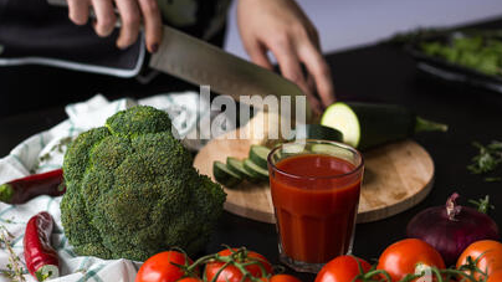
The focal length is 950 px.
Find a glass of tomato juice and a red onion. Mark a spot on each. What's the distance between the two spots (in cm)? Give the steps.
Glass of tomato juice: pixel (314, 200), depth ≈ 80.3 cm
Red onion: pixel (451, 227), depth ≈ 81.0 cm
Difference across the image ≈ 11.9 cm
Depth difference = 81.0 - 80.3 = 0.7 cm
Total distance = sqrt(difference across the image^2 + depth difference^2) = sqrt(11.9^2 + 0.7^2) = 11.9 cm
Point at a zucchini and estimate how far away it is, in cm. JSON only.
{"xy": [375, 123], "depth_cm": 102.6}
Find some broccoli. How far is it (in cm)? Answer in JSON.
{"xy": [136, 190], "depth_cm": 79.1}
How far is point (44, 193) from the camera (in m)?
0.932
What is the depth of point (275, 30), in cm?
113.5
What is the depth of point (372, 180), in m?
0.962
